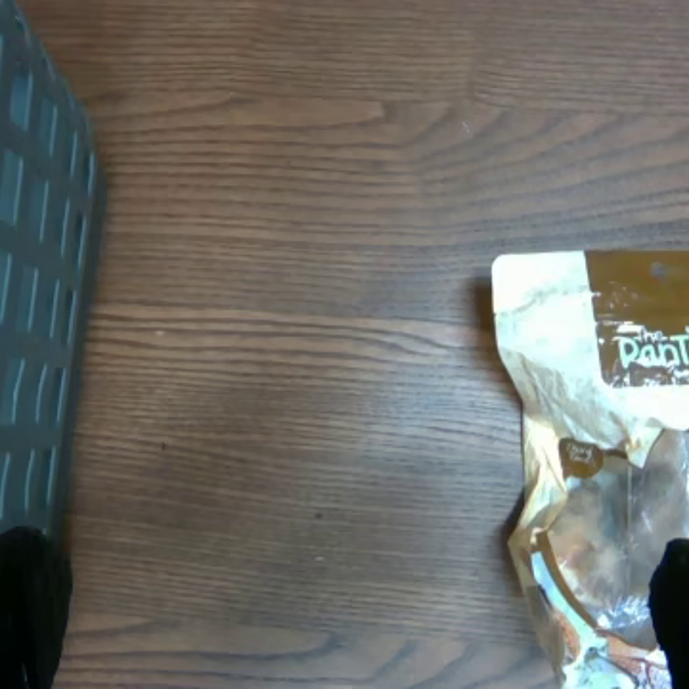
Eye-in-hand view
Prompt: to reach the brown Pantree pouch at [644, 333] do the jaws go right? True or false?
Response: True.

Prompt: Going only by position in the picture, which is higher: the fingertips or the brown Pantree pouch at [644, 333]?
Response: The brown Pantree pouch at [644, 333].

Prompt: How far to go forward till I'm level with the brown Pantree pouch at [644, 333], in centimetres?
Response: About 17.8 centimetres.

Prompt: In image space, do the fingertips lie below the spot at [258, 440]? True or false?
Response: True.

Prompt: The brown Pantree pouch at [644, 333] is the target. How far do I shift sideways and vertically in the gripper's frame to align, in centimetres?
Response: 12.8 centimetres right / 4.3 centimetres down.

